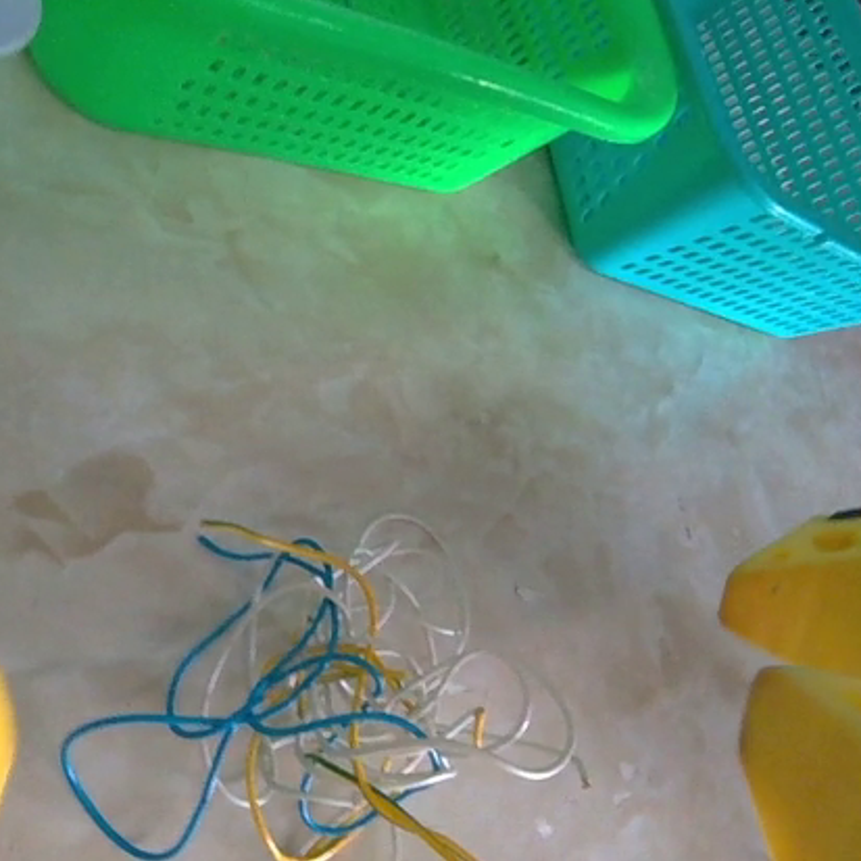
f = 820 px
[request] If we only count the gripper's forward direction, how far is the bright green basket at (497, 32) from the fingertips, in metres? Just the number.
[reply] 0.348
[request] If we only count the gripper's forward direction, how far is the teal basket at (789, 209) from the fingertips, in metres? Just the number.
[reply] 0.252
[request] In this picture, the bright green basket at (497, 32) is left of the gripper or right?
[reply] right
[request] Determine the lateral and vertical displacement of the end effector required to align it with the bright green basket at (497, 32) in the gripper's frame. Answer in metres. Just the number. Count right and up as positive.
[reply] (0.056, 0.061)
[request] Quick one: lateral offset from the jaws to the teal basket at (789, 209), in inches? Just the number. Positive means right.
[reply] 6.4
